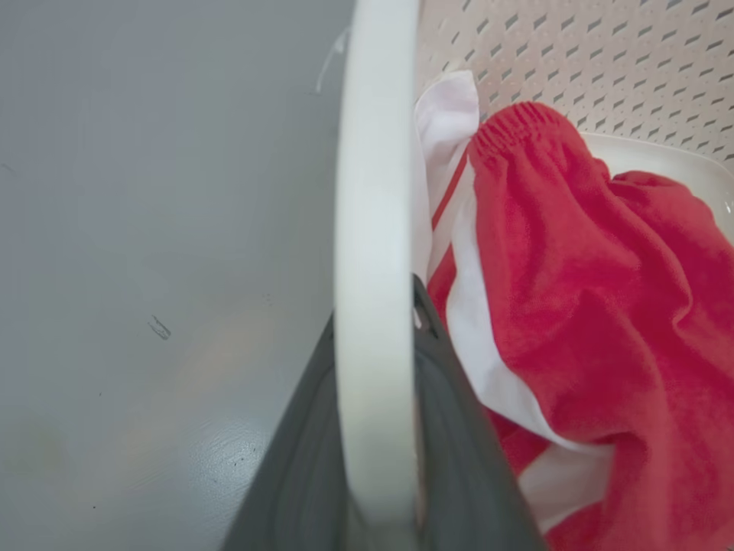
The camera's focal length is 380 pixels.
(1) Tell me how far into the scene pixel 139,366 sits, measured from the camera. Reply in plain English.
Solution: The estimated depth of pixel 139,366 from the camera is 339 millimetres.
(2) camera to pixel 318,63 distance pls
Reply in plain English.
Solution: The distance between the lens and pixel 318,63 is 369 millimetres.
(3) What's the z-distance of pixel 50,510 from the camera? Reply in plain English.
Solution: By my estimate, pixel 50,510 is 325 millimetres from the camera.
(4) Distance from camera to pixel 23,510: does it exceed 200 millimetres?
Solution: Yes
